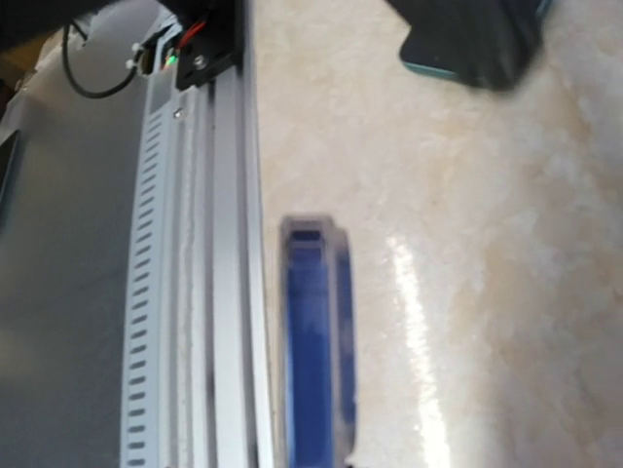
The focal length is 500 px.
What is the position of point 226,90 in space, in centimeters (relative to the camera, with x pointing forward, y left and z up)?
(38.1, 6.3, 11.3)

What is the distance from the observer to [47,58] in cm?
70.7

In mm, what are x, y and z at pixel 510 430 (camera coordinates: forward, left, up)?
(185, -82, -79)

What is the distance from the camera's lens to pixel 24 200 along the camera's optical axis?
555 mm

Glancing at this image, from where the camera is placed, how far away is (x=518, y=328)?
198mm

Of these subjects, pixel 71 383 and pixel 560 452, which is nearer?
pixel 560 452

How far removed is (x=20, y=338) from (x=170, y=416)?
0.817 ft

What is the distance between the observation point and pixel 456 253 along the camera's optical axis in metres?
0.226

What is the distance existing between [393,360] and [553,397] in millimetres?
74

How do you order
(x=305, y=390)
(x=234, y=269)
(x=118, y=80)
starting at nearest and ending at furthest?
1. (x=305, y=390)
2. (x=234, y=269)
3. (x=118, y=80)

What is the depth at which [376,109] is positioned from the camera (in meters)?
0.285

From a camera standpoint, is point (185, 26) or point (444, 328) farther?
point (185, 26)

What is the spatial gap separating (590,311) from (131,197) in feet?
1.139

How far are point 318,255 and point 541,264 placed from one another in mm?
151

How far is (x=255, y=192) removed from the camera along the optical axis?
0.320m

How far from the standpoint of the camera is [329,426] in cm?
7.4

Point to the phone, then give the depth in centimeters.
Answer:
(316, 341), 7.9 centimeters

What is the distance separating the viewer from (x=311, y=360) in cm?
7.8
